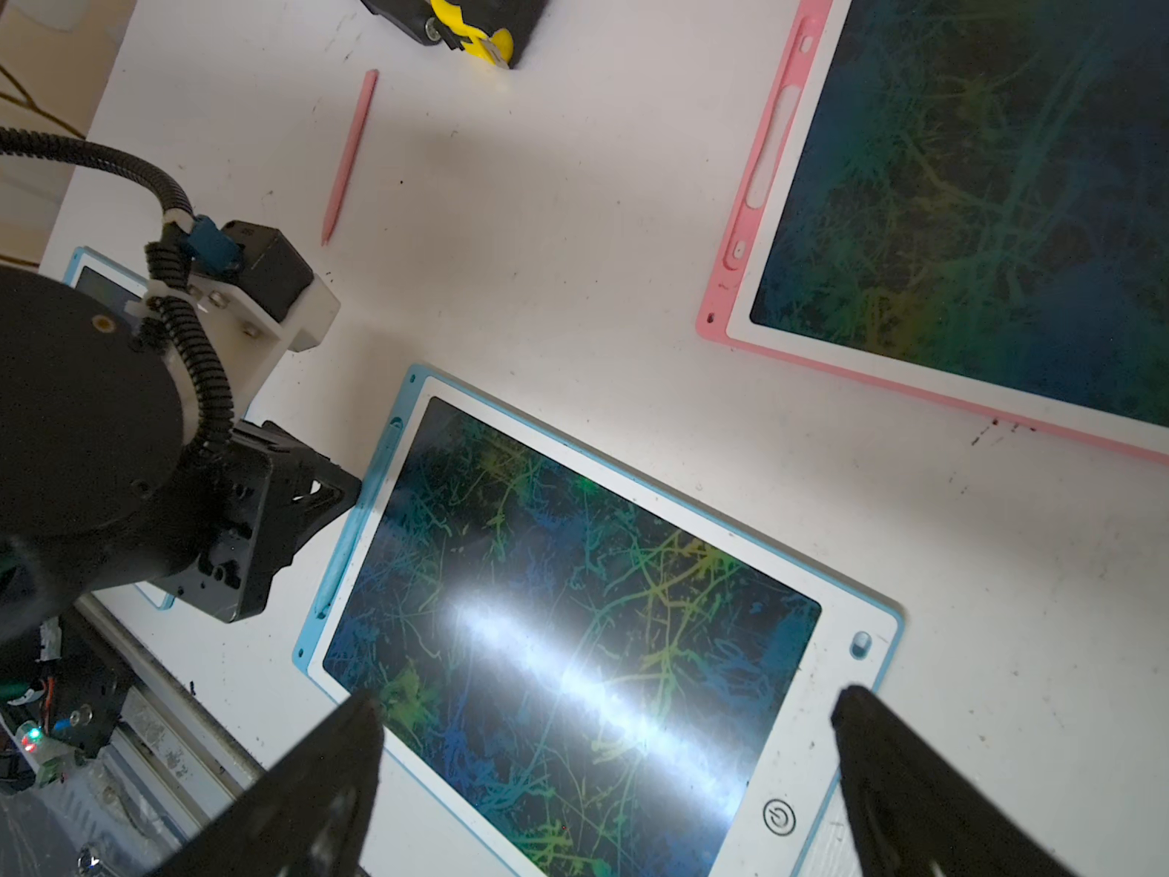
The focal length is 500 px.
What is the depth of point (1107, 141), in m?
0.197
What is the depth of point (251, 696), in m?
0.317
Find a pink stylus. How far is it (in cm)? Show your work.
Position in the image: (349, 154)
Endpoints: (323, 245), (374, 69)
Size in pixels = sqrt((374 - 323)^2 + (245 - 69)^2) = 183 px
Physical size ≈ 12.0 cm
Distance = focal length * physical size / size in pixels = 500 * 12.0 / 183 = 32.8 cm
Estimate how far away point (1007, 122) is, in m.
0.210
